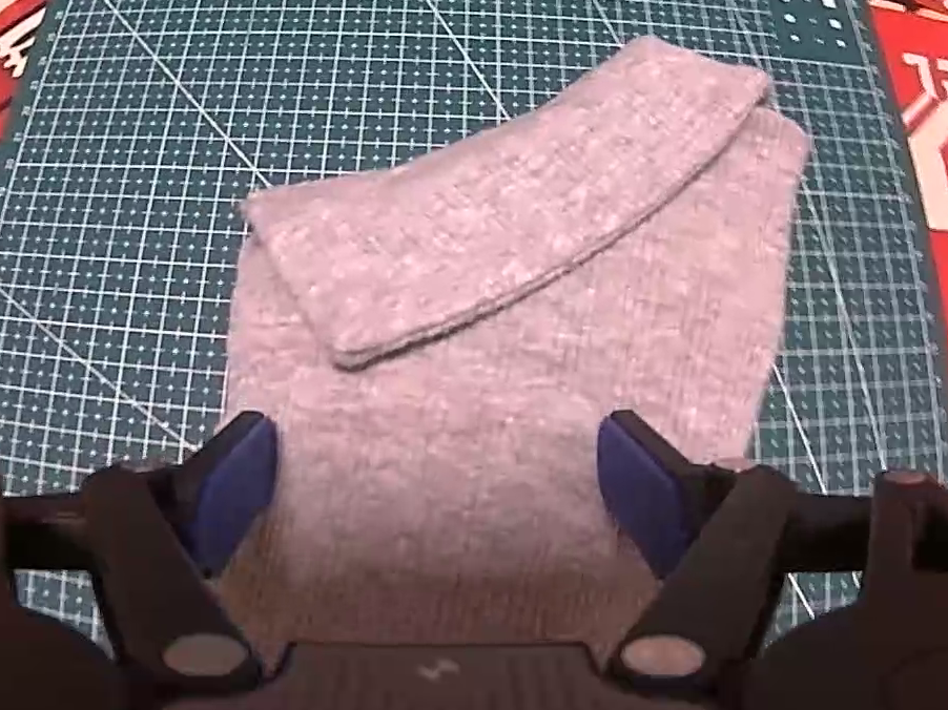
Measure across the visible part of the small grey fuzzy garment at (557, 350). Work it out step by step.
Physical size ≈ 12.5 cm
Edge pixels: (229, 338), (772, 359)
Size in pixels = sqrt((772 - 229)^2 + (359 - 338)^2) = 543 px
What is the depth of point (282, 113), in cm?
23.0
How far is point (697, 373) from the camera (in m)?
0.161
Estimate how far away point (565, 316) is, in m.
0.164
